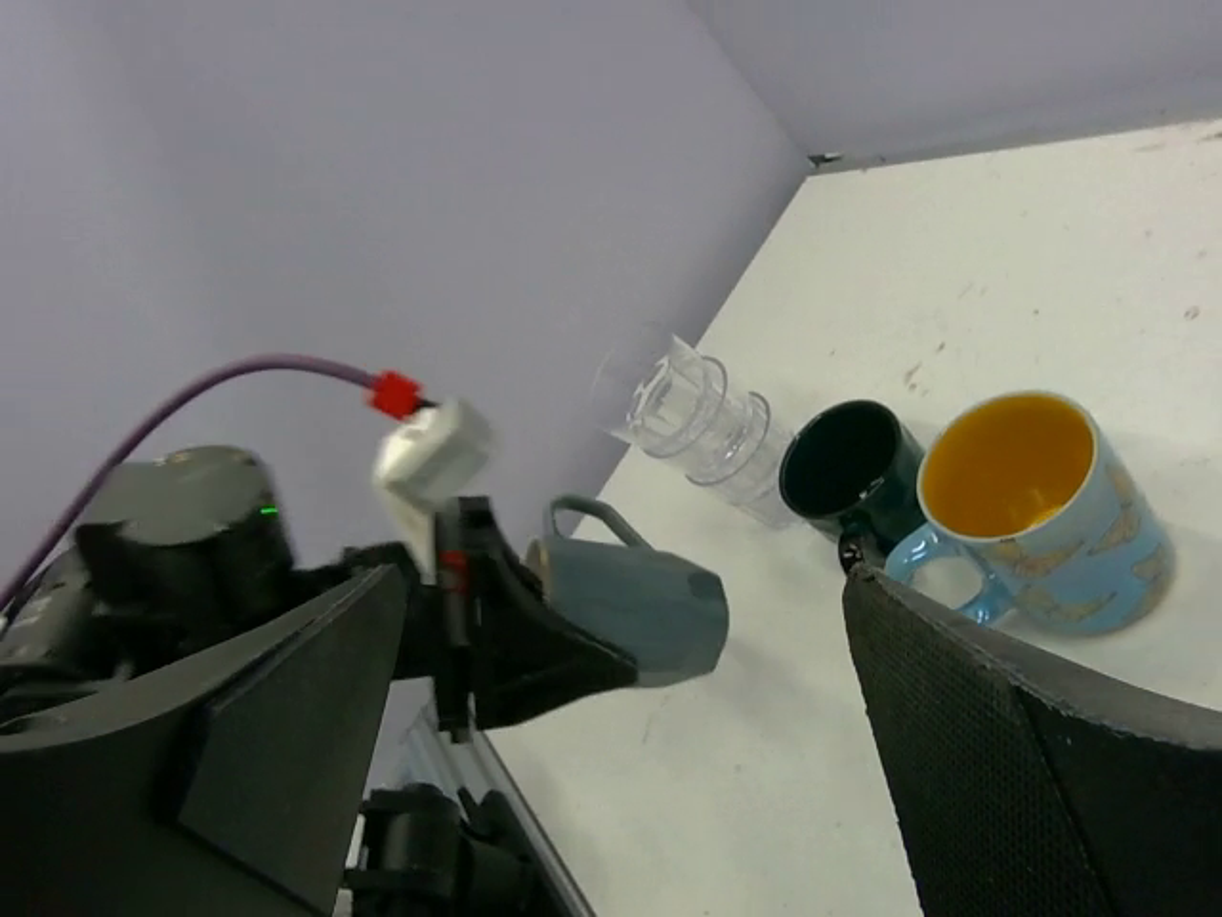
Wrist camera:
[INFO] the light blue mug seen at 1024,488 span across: 5.5 in.
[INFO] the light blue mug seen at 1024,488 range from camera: 15.4 in.
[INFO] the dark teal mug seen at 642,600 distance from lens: 15.5 in.
